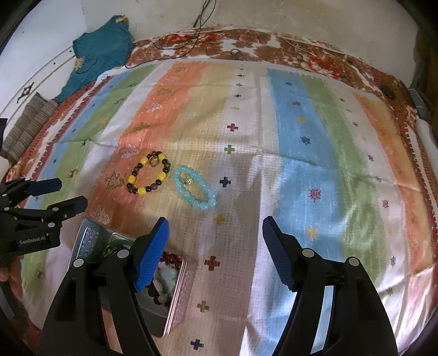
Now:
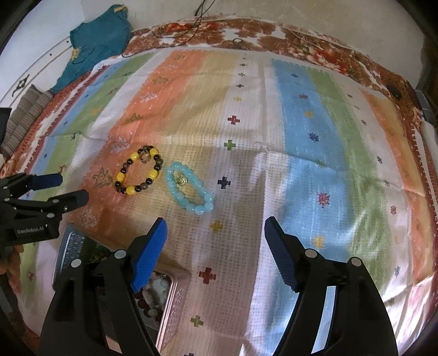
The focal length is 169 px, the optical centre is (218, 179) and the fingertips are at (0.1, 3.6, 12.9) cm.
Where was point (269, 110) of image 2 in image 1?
[264, 117]
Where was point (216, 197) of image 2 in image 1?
[218, 194]
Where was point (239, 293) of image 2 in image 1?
[241, 277]
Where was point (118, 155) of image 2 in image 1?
[128, 160]
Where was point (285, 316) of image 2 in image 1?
[284, 301]
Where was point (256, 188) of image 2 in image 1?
[254, 186]
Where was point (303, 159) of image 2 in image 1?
[295, 159]
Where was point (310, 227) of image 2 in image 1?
[303, 219]
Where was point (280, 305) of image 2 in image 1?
[278, 289]
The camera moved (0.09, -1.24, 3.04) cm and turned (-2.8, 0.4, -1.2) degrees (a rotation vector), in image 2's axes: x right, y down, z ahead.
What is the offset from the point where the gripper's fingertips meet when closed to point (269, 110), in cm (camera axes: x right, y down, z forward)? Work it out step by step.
Match in image 1: (264, 117)
Lens distortion: small
With the camera's turn undone = (264, 117) rotated by (2.8, -0.4, 1.2) degrees = (265, 109)
Shift in x = 265 - 269 = -4 px, too small to triangulate
Depth ≈ 27.4 cm
Right of the camera ≈ 9.0 cm
Down from the camera ≈ -12.3 cm
Offset = (right, down, depth) - fingertips = (9.0, -12.3, 27.4) - (0.1, 3.6, 12.9) = (8.9, -15.9, 14.5) cm
Would the fingertips close on that exact spot? no
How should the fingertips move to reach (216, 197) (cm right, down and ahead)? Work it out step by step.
Match in image 1: (218, 194)
Lens distortion: too large to triangulate
Depth ≈ 20.5 cm
Right of the camera = (x - centre x) · depth / focal length = (216 - 218) · 20.5 / 169 = -0.2 cm
Down from the camera = (y - centre y) · depth / focal length = (197 - 179) · 20.5 / 169 = 2.2 cm
Offset = (right, down, depth) - fingertips = (-0.2, 2.2, 20.5) - (0.1, 3.6, 12.9) = (-0.3, -1.4, 7.6) cm
Would the fingertips close on that exact spot? no
